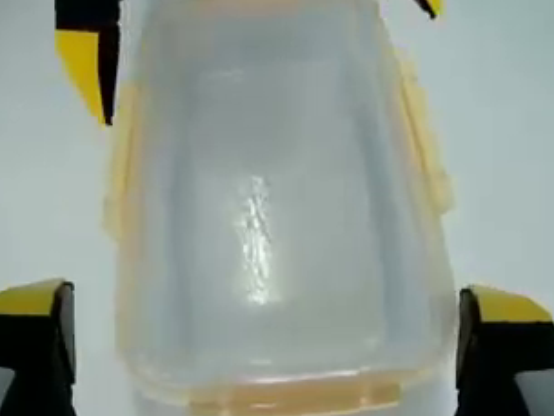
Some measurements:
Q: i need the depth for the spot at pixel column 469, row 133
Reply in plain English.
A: The range from the camera to the spot at pixel column 469, row 133 is 8.2 in.
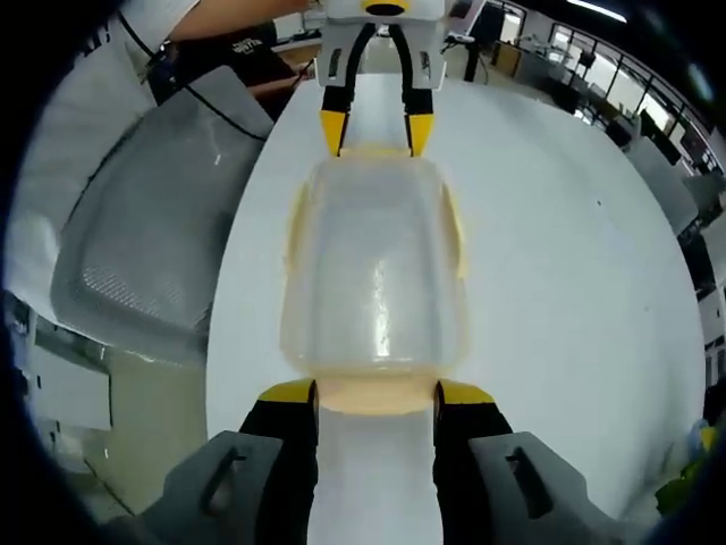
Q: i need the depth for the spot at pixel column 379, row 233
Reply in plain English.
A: The range from the camera to the spot at pixel column 379, row 233 is 8.4 in.
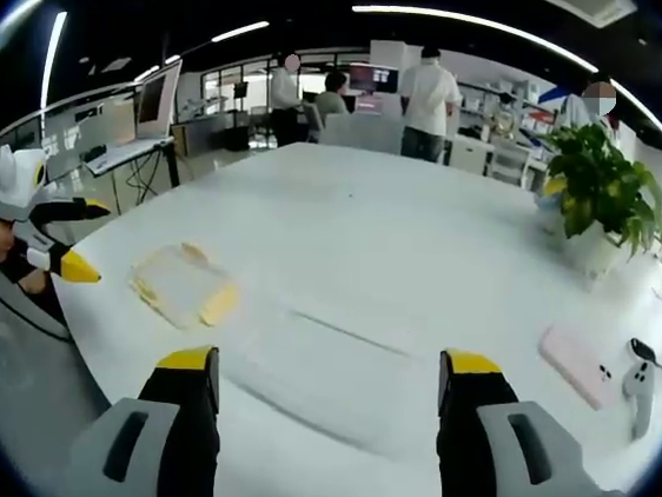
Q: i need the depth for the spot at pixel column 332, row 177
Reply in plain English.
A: The range from the camera to the spot at pixel column 332, row 177 is 27.6 in.
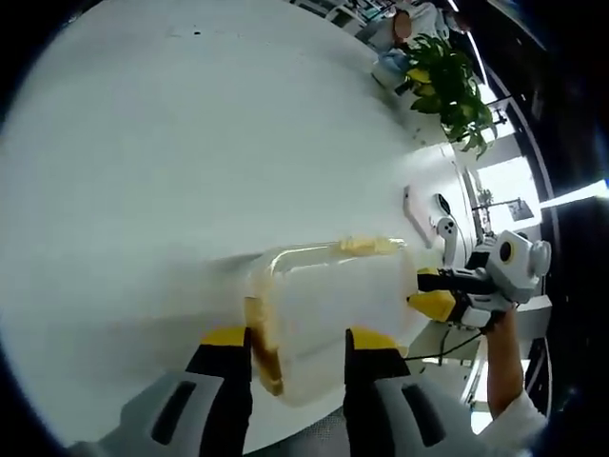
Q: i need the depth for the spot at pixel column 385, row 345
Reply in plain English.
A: The range from the camera to the spot at pixel column 385, row 345 is 3.1 in.
